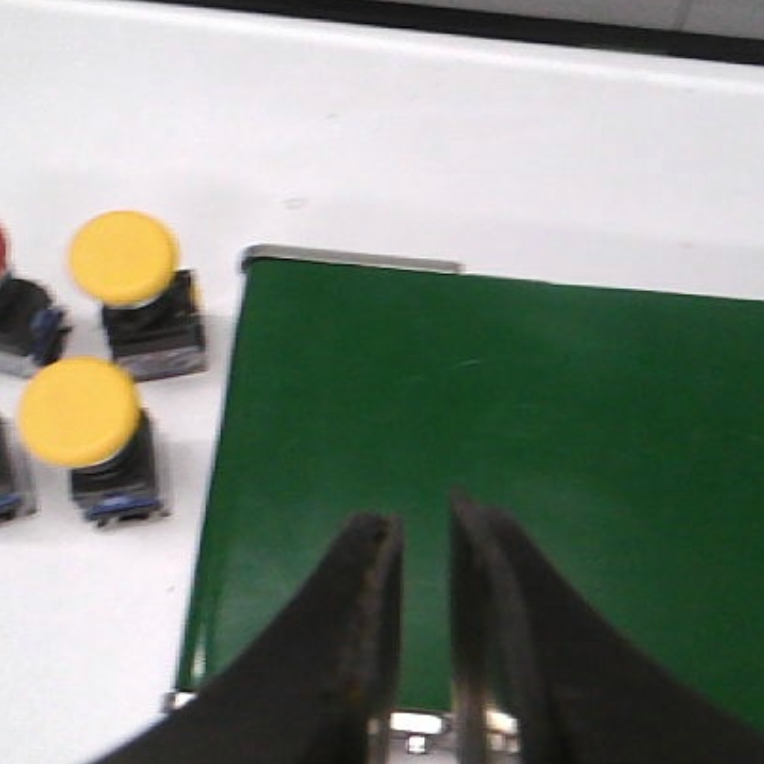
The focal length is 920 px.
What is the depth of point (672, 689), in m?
0.075
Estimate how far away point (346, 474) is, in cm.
29.8
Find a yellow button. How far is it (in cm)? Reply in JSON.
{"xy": [78, 410], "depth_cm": 29.4}
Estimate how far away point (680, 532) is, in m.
0.295
